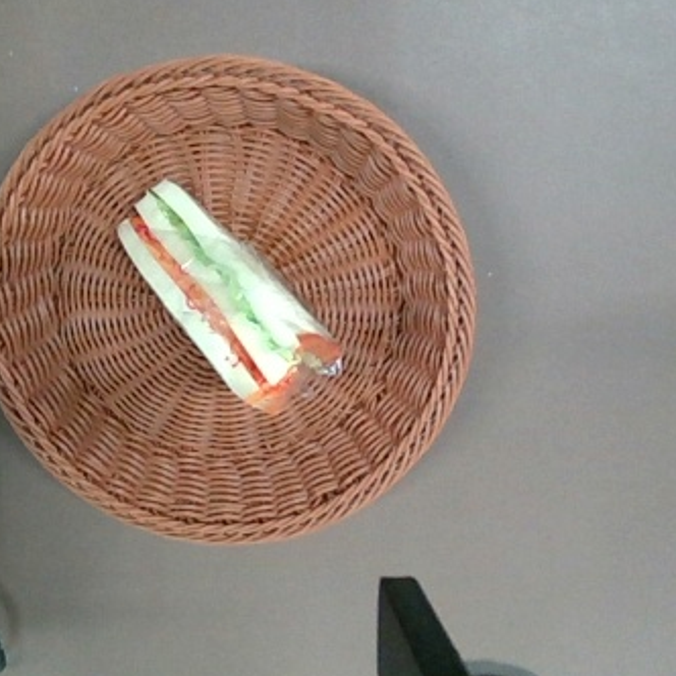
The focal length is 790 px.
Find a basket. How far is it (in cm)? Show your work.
Pixel: (387, 418)
Edge pixels: (224, 58), (224, 542)
Apparent span = 542 − 58 = 484 px
Real span ≈ 28.9 cm
Depth = focal length × real span ÷ apparent span = 790 × 28.9 ÷ 484 = 47.2 cm
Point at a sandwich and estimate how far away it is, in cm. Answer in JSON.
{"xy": [224, 296], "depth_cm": 41.0}
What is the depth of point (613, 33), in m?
0.46
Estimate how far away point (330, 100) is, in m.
0.43
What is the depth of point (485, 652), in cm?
57.9
